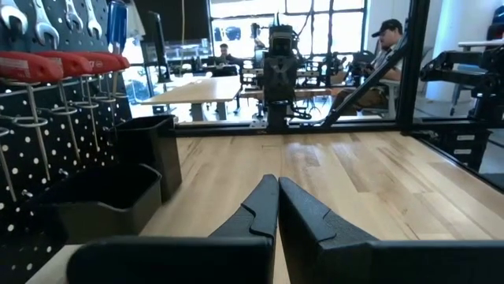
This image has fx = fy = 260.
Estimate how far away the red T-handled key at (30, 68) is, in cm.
26.0
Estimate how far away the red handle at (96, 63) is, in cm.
35.1
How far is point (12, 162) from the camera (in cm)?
27.4
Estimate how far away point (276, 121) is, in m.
0.755
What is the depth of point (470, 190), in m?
0.428
